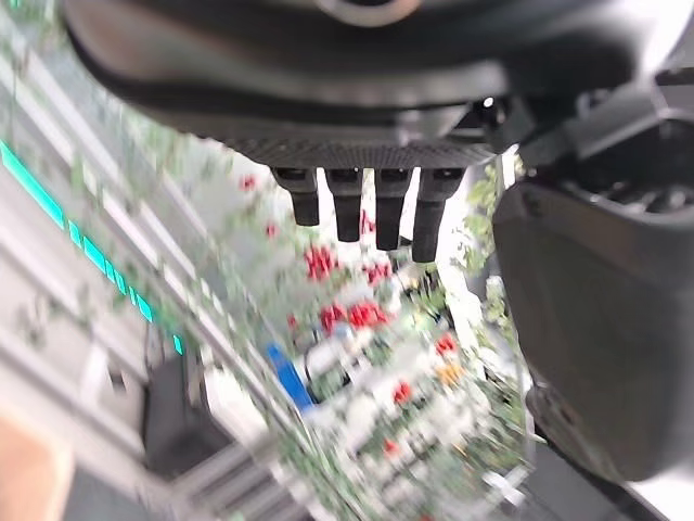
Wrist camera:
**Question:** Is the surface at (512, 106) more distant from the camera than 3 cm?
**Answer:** yep

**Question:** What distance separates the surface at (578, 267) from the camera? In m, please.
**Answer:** 0.065 m

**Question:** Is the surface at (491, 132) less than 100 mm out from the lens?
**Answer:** yep

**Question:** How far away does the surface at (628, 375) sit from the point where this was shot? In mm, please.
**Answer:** 66 mm

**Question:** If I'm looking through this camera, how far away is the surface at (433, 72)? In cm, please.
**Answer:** 5.1 cm

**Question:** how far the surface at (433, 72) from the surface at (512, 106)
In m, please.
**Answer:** 0.016 m

